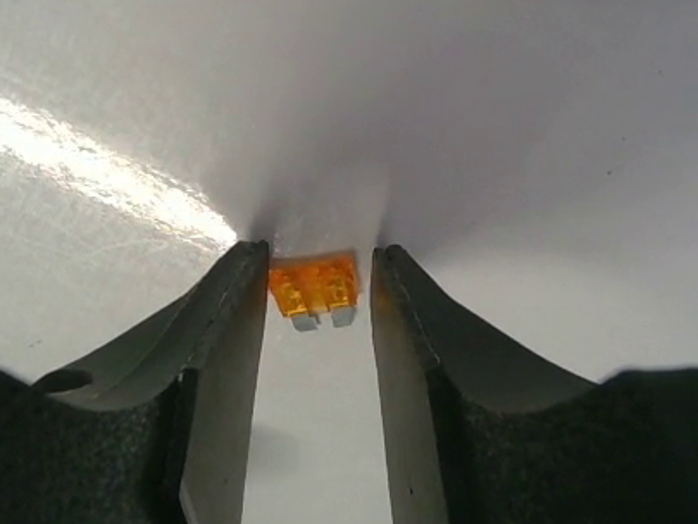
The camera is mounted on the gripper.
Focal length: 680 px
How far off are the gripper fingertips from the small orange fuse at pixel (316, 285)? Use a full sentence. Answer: The separation between the fingertips and the small orange fuse at pixel (316, 285) measures 0.3 in.
